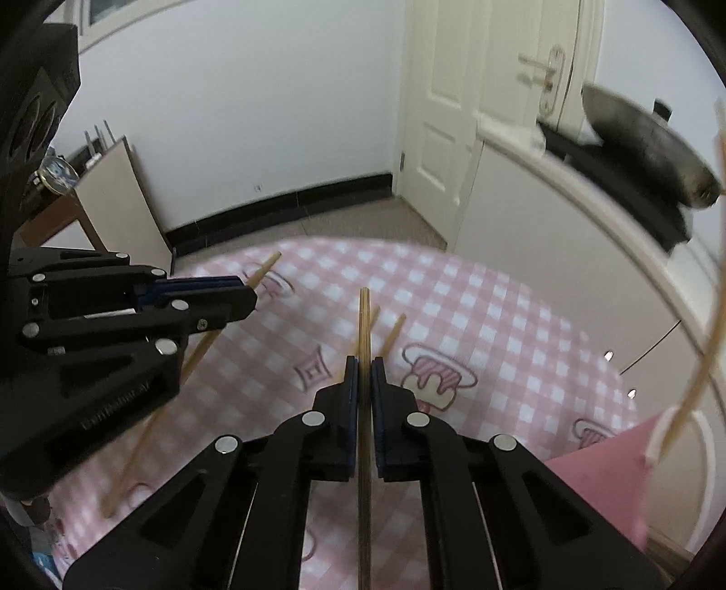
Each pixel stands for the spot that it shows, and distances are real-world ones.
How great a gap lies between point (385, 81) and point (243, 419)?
1535 millimetres

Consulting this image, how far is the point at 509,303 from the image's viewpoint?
0.21 meters

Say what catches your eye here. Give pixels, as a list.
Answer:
- pink holder (604, 459)
- chopstick (694, 377)

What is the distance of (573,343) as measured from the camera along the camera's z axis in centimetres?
18.9

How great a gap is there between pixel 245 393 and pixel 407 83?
1.51 meters

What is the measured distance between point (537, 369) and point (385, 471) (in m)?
0.17

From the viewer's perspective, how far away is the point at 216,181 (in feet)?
3.96

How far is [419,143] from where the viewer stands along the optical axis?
1.25 metres

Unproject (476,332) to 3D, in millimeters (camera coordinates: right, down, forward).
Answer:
(85, 28, 197)

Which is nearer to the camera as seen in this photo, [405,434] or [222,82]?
[405,434]

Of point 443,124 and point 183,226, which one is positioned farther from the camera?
point 183,226

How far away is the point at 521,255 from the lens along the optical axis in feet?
1.23

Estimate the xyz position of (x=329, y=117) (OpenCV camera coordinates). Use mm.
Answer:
(-165, -888, 1197)

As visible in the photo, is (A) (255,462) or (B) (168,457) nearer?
(A) (255,462)

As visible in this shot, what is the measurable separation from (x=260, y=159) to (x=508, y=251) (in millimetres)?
1275

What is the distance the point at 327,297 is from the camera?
0.22 meters

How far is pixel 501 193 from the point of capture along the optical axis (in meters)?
0.37

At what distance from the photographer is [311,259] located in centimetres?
24.3
